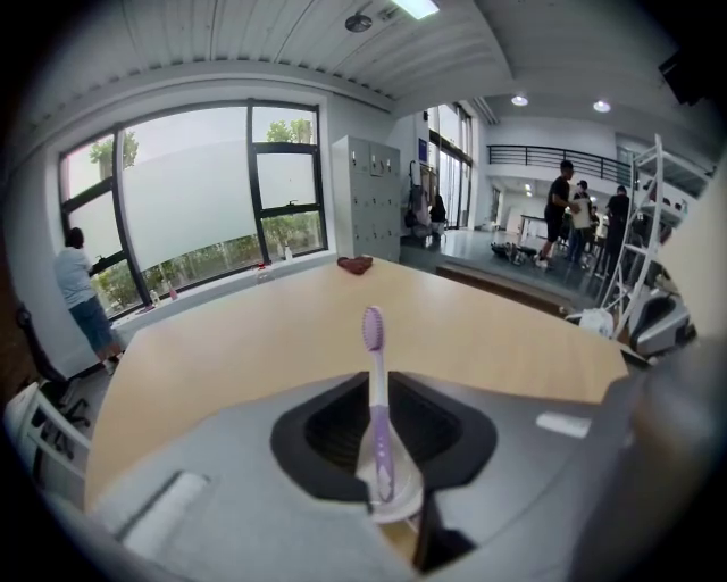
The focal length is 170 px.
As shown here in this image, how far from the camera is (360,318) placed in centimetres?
36.9

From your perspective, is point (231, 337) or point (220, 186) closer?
point (231, 337)

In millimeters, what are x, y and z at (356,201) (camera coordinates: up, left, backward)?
(1019, 147, -1852)

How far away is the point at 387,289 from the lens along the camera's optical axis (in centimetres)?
49.7

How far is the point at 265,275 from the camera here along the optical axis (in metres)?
1.68

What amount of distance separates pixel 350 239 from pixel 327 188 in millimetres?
801

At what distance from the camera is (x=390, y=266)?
2.232 feet

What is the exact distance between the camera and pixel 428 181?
2.52 m

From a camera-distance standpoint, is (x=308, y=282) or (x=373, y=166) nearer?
(x=308, y=282)

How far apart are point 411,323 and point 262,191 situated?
7.603 ft

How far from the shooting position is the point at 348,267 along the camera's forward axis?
2.114 ft

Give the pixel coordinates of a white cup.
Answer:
[395,500]

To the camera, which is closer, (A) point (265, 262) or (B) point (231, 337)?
(B) point (231, 337)

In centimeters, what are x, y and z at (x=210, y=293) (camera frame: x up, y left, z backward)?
(-4.7, 173.7, -149.0)

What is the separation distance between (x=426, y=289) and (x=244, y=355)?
1.550 feet

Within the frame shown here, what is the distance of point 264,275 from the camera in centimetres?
166.8

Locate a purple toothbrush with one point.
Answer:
(377,385)

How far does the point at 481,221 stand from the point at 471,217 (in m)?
0.63

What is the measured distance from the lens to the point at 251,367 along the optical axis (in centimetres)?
24.1
